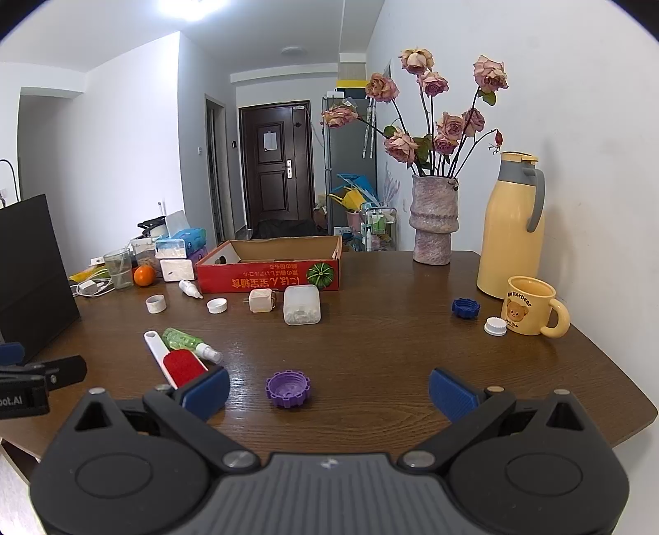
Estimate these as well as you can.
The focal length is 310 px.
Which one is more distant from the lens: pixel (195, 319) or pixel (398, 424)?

Pixel (195, 319).

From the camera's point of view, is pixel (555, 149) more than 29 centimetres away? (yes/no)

Yes.

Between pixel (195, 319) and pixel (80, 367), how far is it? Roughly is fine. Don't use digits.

Forty-three centimetres.

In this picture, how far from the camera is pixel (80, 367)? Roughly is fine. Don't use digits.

Fifteen centimetres.

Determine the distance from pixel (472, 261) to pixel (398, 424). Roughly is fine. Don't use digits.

Sixty-seven centimetres.

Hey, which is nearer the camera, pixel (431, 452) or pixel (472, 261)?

Pixel (431, 452).

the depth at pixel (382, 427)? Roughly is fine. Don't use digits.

Thirty-two centimetres.

